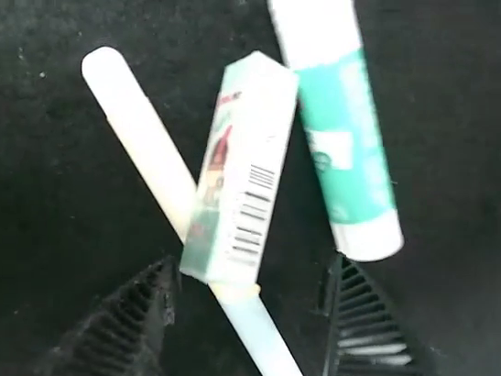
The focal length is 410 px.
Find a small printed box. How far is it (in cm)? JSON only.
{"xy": [240, 175], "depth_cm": 10.4}
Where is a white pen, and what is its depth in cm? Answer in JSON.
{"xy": [144, 138], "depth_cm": 11.4}
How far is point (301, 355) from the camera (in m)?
0.144
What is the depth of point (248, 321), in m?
0.129
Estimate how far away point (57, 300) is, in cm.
12.2
